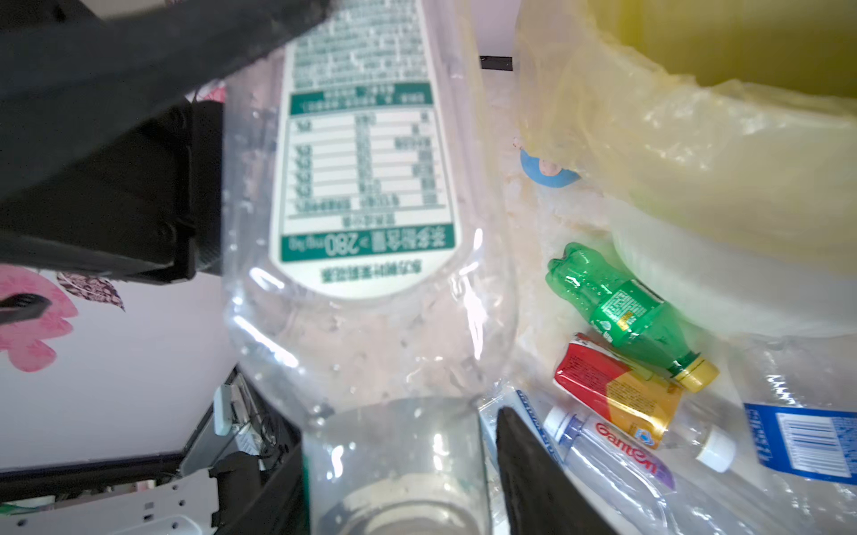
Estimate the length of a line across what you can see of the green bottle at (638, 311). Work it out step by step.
Physical span ≈ 5.9 cm
Opposite edges: (613, 345), (653, 293)
Span in pixels = √((653 - 613)² + (345 - 293)²) = 66 px
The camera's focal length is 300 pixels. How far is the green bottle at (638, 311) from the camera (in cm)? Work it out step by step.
Distance from the camera = focal length · physical span / span in pixels = 300 · 5.9 / 66 = 26.8 cm
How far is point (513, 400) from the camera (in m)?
0.313
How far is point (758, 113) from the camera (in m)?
0.085
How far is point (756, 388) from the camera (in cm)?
23.7
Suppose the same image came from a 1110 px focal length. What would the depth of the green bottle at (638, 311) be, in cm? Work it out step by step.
Distance from the camera = focal length · physical span / span in pixels = 1110 · 5.9 / 66 = 99.2 cm
